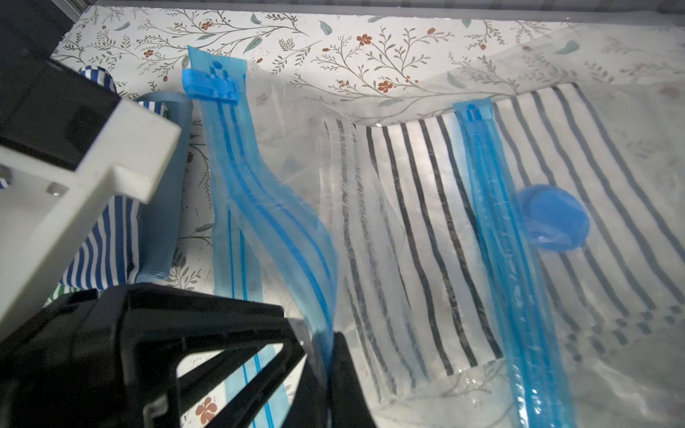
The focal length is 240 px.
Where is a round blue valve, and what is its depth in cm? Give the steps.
Pixel: (567, 234)
Edge pixels: (547, 185), (564, 251)
Span in pixels = √((564 − 547)² + (251 − 185)²) = 68 px
Actual span ≈ 5.4 cm
Depth = focal length × actual span / span in pixels = 240 × 5.4 / 68 = 19.1 cm
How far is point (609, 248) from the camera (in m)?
0.185
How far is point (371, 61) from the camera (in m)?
0.299
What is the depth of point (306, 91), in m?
0.294
